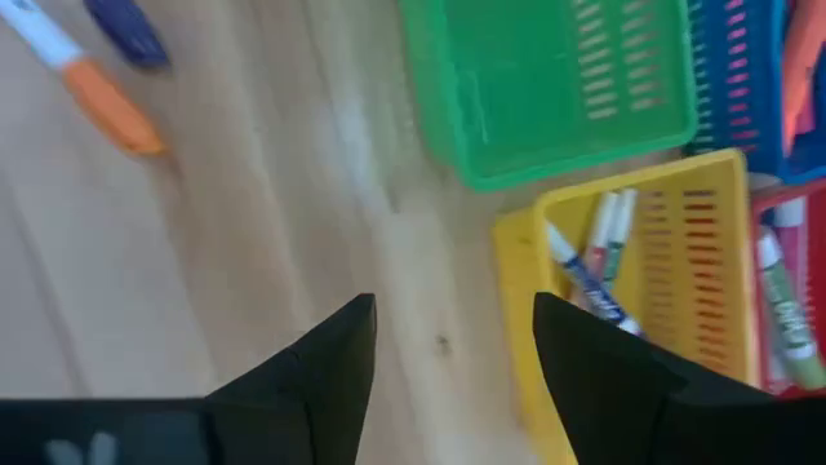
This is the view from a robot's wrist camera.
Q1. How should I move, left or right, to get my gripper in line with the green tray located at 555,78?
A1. Going by the photo, right.

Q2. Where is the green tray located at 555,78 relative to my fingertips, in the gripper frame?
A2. Move the gripper 6.2 cm to the right, 5.5 cm up and 13.4 cm forward.

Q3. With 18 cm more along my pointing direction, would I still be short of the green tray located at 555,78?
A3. no

